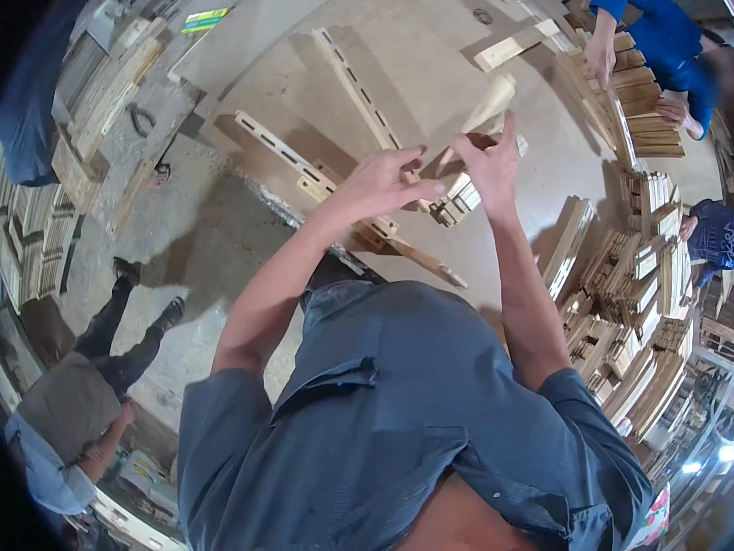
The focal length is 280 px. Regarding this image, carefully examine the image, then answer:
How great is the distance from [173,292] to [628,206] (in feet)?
6.498

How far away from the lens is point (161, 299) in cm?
118.6

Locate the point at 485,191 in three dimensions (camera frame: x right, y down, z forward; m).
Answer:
(0.156, -0.111, 0.339)

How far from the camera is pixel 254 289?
32.1cm

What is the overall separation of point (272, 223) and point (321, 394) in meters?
1.164

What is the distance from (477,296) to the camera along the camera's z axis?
1.993ft

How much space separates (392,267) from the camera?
56.7 centimetres

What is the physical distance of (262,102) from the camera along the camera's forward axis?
44.3 centimetres

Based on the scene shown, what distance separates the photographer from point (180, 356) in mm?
1281

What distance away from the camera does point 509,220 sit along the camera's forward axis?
12.94 inches

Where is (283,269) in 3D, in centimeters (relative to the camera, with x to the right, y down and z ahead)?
(-9.9, -0.7, 32.4)

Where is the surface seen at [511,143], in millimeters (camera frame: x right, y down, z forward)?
(191, -180, 315)

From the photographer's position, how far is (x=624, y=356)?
1.401ft

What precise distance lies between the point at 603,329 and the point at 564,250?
0.748 feet

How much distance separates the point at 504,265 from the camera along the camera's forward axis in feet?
1.191

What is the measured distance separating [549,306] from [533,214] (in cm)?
34.7
